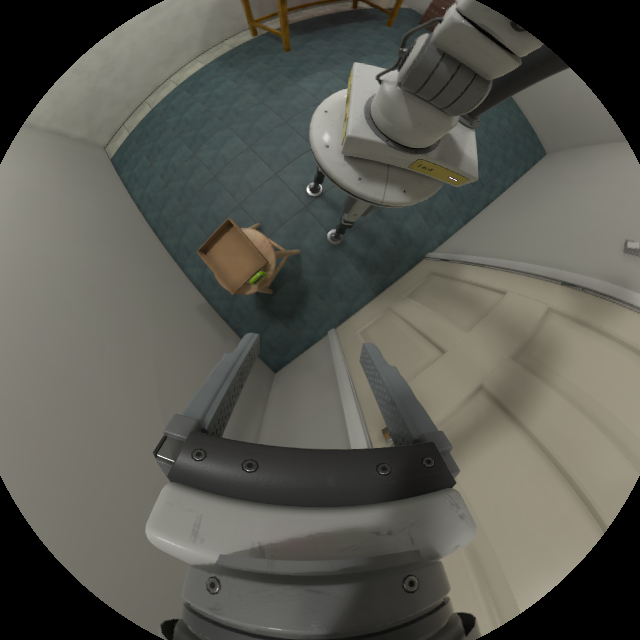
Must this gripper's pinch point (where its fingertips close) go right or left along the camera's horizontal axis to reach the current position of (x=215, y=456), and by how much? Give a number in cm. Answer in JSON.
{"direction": "left", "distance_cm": 2.2}

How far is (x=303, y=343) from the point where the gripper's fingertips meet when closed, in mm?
1301

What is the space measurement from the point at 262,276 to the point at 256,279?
31 mm

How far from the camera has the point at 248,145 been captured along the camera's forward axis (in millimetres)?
1021

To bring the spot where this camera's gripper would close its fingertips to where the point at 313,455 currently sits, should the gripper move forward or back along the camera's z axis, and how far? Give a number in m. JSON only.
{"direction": "back", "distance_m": 0.114}

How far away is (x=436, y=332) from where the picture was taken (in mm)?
706

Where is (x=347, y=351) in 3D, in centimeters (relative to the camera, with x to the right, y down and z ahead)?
(13.9, 15.9, 107.2)

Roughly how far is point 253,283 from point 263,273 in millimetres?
59

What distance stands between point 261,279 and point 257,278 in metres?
0.04

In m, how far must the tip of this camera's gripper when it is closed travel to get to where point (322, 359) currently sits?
1.04

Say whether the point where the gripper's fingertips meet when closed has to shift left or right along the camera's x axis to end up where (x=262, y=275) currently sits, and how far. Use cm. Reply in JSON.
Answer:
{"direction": "left", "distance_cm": 22.0}

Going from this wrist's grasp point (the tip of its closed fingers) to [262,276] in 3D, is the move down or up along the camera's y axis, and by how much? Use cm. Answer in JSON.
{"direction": "up", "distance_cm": 19.6}

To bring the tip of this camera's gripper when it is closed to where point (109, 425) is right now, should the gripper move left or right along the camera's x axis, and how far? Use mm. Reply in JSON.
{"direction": "left", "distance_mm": 626}

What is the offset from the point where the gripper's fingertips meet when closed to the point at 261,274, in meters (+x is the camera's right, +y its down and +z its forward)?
(-0.220, -0.199, 0.633)

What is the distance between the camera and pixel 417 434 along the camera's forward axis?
0.07 m

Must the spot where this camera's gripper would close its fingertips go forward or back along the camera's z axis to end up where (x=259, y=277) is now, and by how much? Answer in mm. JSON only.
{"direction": "forward", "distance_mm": 644}

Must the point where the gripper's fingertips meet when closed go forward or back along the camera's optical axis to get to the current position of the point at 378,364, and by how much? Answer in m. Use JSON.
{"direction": "back", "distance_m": 0.033}

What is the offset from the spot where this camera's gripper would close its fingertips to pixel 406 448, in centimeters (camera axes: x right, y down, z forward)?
(3.5, 1.9, -11.1)

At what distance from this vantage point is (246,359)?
12.5 centimetres

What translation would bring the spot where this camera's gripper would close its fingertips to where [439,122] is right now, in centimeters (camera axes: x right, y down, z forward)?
(17.8, -30.3, 1.1)
